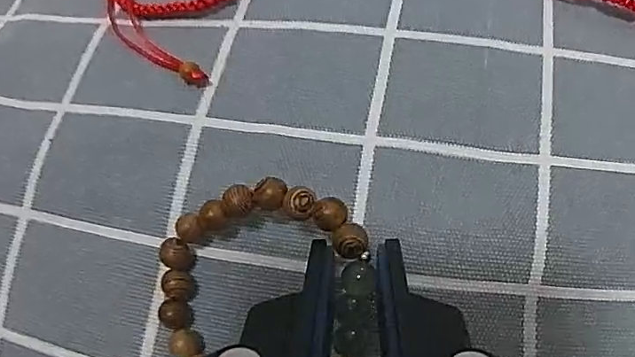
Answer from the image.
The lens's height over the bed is 13.5 centimetres.
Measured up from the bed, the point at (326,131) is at 0.0 centimetres.
